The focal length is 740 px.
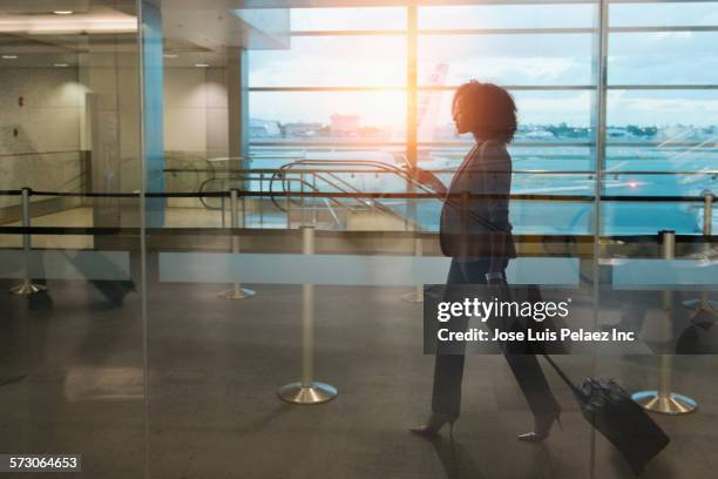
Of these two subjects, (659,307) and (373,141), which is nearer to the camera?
(373,141)

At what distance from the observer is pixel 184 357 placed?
155 inches

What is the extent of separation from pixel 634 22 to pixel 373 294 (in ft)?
5.99

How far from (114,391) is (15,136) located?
4.92 feet

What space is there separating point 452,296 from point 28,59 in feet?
8.51

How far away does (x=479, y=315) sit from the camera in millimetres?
3711

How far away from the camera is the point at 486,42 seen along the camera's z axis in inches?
134

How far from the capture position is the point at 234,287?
368 cm

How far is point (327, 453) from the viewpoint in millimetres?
3682

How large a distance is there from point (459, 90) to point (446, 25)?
1.02 feet

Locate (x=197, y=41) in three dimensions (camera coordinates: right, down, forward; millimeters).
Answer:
(-705, -864, 3221)

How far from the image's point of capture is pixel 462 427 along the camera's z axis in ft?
12.4

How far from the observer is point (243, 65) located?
3.14 metres

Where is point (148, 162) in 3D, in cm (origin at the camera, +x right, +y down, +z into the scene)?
(-104, -38, 363)

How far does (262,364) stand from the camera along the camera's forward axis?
395 cm

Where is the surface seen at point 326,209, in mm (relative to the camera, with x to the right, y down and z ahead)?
(-146, -136, 3340)

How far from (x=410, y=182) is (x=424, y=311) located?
759 mm

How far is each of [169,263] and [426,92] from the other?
1.54 meters

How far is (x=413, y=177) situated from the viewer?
3258 millimetres
